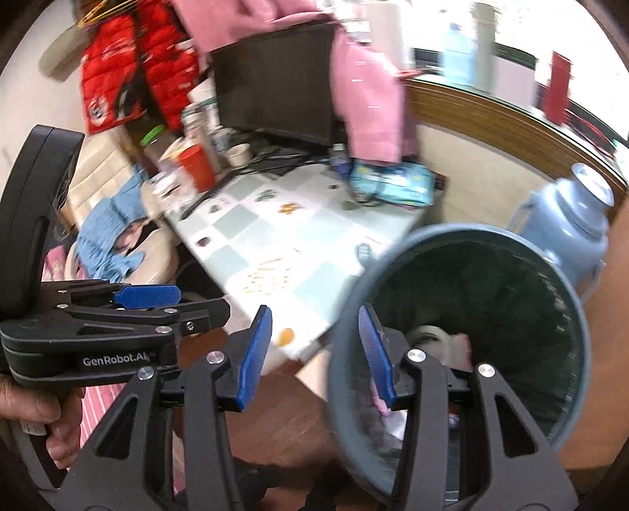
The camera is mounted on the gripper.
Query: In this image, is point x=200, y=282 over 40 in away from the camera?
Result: Yes.
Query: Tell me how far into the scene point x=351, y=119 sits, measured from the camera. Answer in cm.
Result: Roughly 43.1 cm.
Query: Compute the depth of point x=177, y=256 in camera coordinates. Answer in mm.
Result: Roughly 966 mm.
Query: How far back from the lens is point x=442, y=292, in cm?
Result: Roughly 28.0 cm.
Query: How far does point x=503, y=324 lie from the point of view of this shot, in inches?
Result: Roughly 9.5 in.
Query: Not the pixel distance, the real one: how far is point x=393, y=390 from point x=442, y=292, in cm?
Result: Roughly 25.5 cm.
